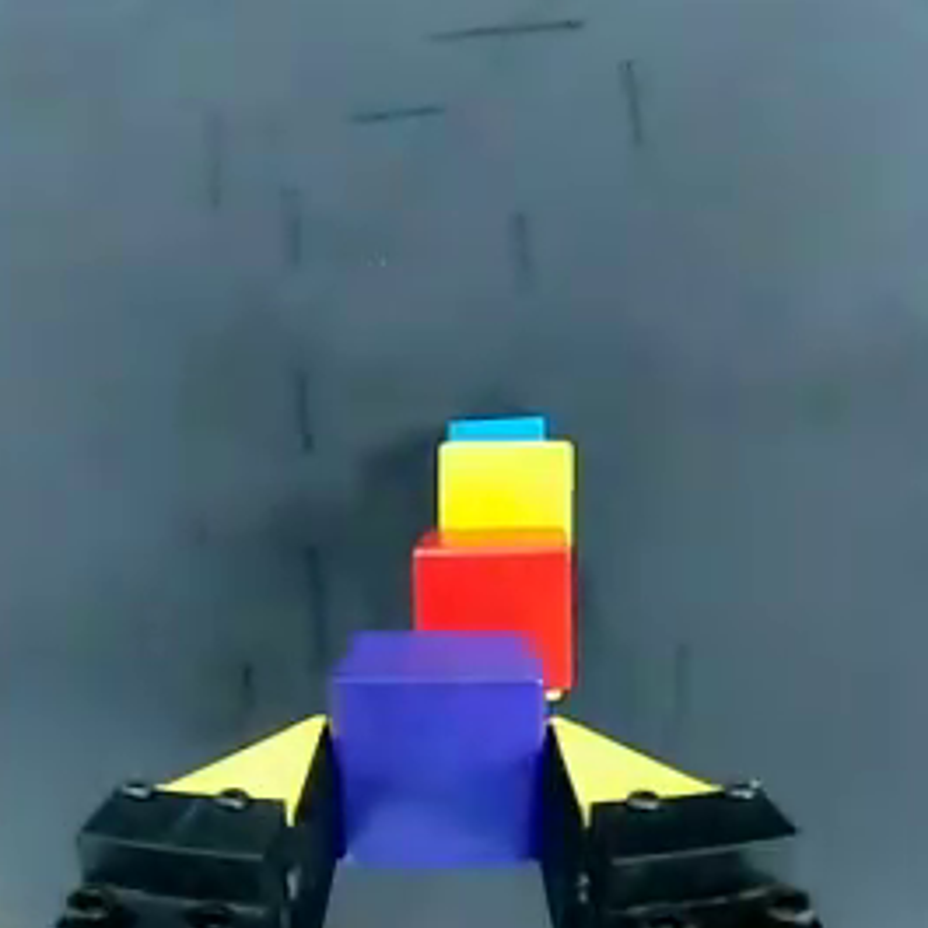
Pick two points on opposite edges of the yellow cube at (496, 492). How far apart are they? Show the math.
True size ~ 3.1 cm
Edges: (439, 492), (572, 492)
Size in pixels = 572 - 439 = 133 px
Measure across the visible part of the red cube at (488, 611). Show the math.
True size ~ 3.1 cm
Edges: (414, 611), (572, 611)
Size in pixels = 572 - 414 = 158 px
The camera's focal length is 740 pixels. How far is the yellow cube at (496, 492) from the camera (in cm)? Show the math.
Distance = focal length * true size / size in pixels = 740 * 3.1 / 133 = 17.2 cm
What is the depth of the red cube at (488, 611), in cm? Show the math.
Distance = focal length * true size / size in pixels = 740 * 3.1 / 158 = 14.5 cm
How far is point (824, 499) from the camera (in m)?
0.241
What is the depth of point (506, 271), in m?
0.255
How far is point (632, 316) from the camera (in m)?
0.250
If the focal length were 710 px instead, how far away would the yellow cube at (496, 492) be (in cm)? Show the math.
Distance = focal length * true size / size in pixels = 710 * 3.1 / 133 = 16.5 cm
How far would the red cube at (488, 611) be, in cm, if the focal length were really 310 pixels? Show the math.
Distance = focal length * true size / size in pixels = 310 * 3.1 / 158 = 6.1 cm
